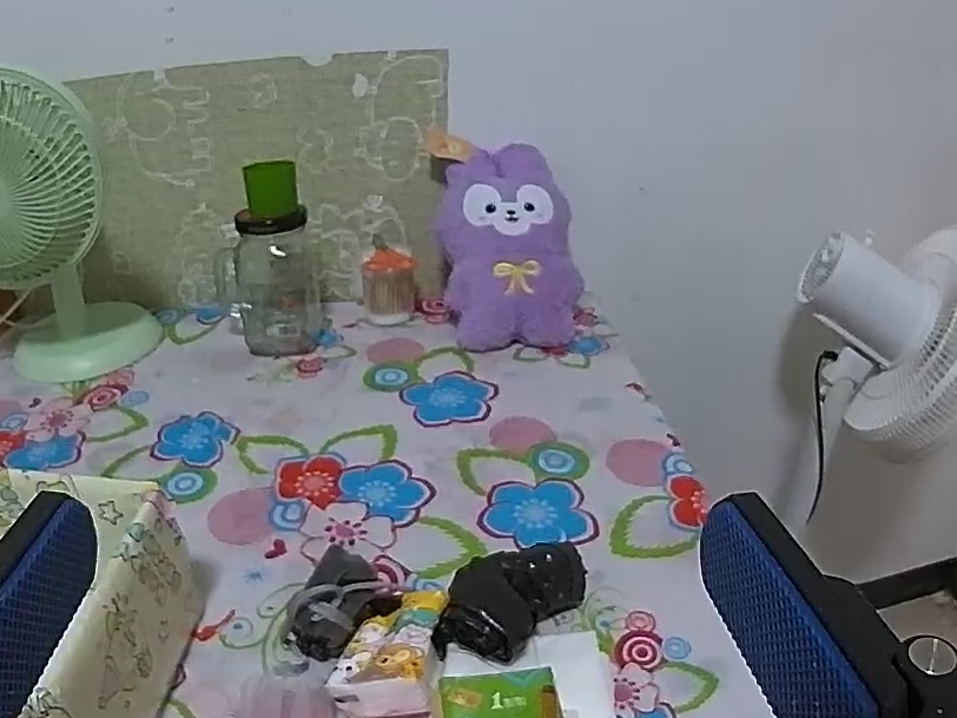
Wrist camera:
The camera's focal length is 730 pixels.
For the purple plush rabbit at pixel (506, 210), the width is 0.12 metres.
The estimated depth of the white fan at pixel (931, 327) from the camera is 0.63 metres.
